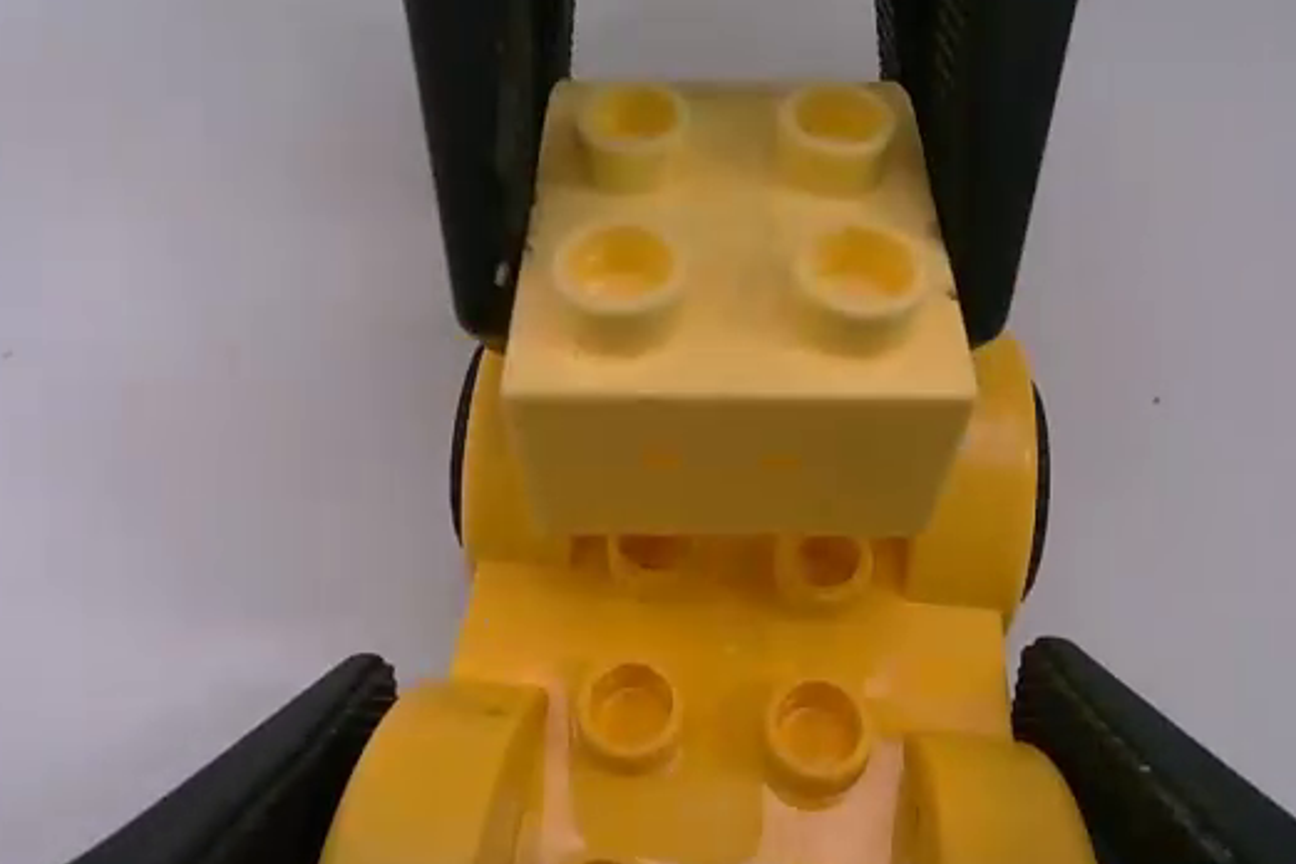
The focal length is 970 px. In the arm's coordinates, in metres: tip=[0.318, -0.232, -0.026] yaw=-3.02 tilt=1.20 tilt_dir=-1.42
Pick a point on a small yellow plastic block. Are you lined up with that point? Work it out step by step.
Small yellow plastic block: pixel (741, 353)
Where the gripper would land if lowered straight down: (704, 701)
Error right in the image ≈ 0.005 m
Error up in the image ≈ 0.008 m
Image right, in the arm's axes = (cos(yaw), sin(yaw)) = (cos(-3.02), sin(-3.02)) = (-0.993, -0.121)
Image up, in the arm's axes = (-sin(yaw), cos(yaw)) = (0.121, -0.993)
Move = error right × image right + error up × image up = 0.005 × (-0.993, -0.121) + 0.008 × (0.121, -0.993) = (-0.004, -0.009) m
Target = tip + move = (0.318, -0.232) + (-0.004, -0.009) = (0.314, -0.241) m
Distance to move = √((-0.004)² + (-0.009)²) = 0.010 m
Lined up (within 0.02 m)? 0.010 < 0.02, so yes
